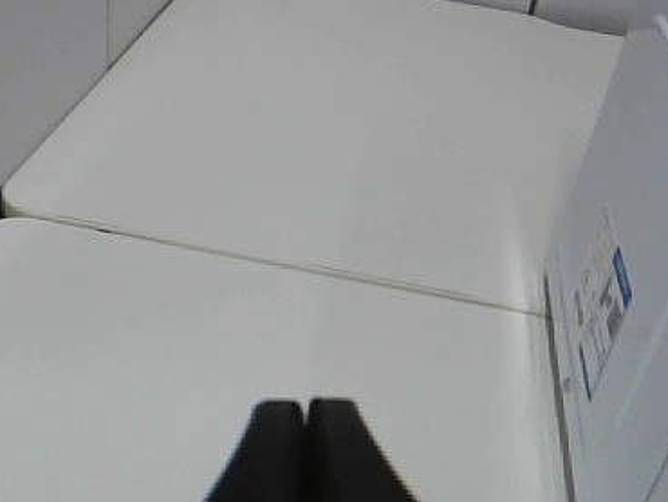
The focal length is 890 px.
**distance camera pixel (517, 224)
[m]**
0.683 meters

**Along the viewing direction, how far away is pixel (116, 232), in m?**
0.620 meters

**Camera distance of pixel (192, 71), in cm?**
84.9 centimeters

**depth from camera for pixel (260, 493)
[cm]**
9.2 centimeters

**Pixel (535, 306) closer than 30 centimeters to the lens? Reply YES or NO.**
NO

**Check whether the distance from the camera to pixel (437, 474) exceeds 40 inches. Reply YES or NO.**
NO

